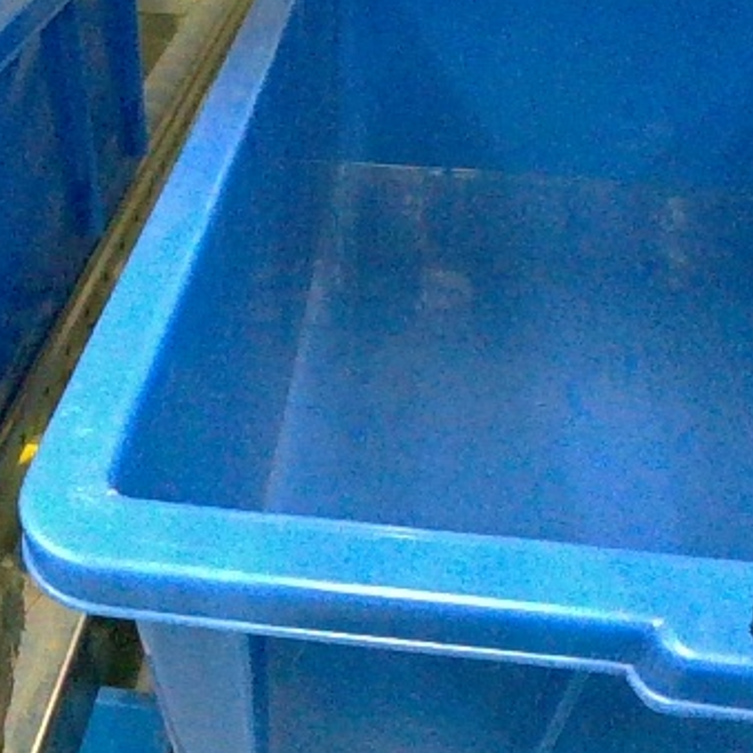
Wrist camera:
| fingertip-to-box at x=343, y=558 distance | 5.2cm |
